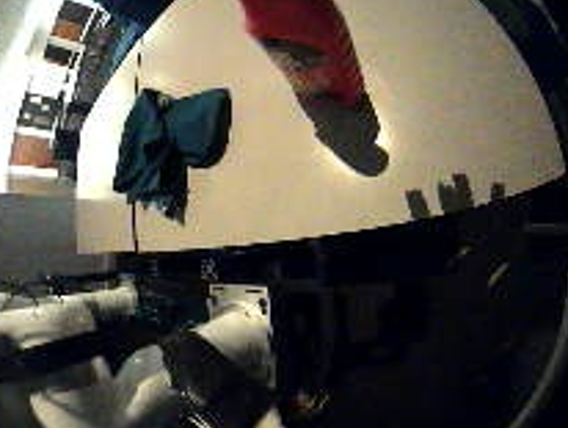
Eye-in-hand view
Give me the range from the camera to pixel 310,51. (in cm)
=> 15.0 cm
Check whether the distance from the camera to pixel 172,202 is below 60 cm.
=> yes
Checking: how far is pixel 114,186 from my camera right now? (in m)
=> 0.380 m
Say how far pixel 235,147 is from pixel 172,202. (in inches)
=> 6.2 in
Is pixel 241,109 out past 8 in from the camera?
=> yes
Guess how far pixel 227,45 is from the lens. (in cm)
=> 33.9 cm
